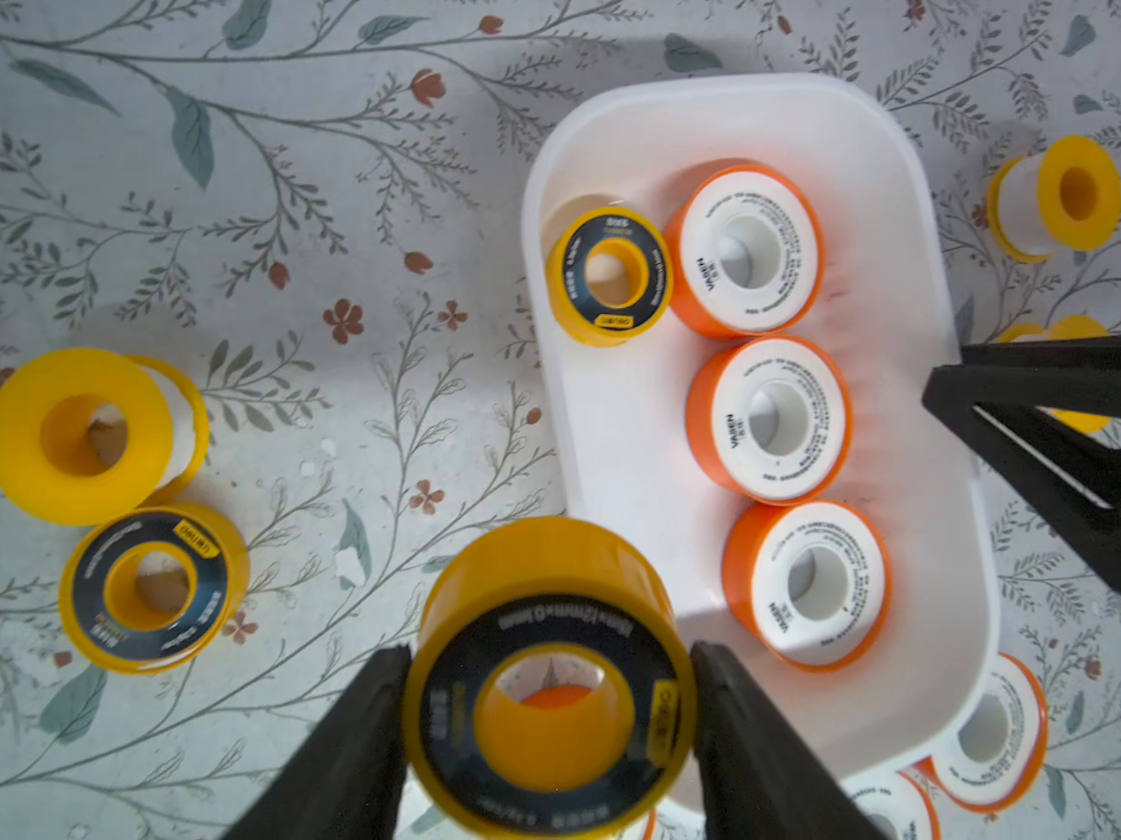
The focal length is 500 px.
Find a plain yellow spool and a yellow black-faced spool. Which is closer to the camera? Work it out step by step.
Plain yellow spool: pixel (52, 474), depth ~ 17.0 cm
Yellow black-faced spool: pixel (560, 761), depth ~ 8.8 cm
Depths: 8.8 < 17.0
Answer: yellow black-faced spool
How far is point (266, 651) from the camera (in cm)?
20.5
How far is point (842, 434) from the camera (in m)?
0.230
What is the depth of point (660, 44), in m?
0.240
